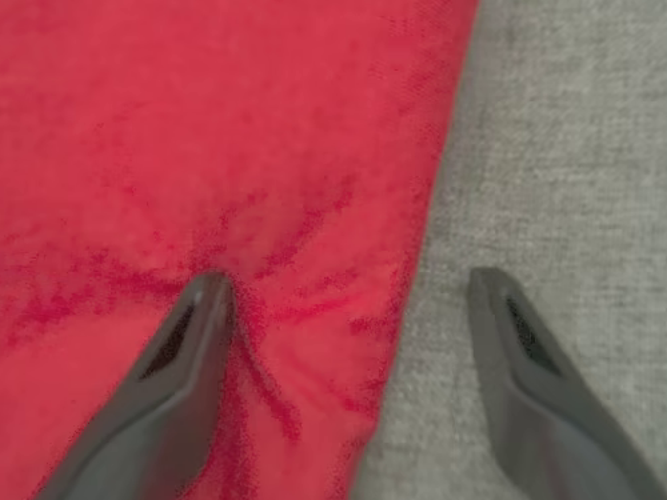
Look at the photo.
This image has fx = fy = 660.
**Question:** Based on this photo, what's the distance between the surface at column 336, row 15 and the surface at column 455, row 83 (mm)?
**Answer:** It's about 21mm.

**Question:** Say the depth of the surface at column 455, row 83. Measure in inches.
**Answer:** It's about 4.0in away.

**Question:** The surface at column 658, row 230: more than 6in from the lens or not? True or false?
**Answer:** false

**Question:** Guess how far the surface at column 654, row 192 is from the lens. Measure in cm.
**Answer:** 9.2cm, roughly.

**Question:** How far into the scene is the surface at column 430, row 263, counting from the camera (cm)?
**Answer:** It's 9.8cm away.

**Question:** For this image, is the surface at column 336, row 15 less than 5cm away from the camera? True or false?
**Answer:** false

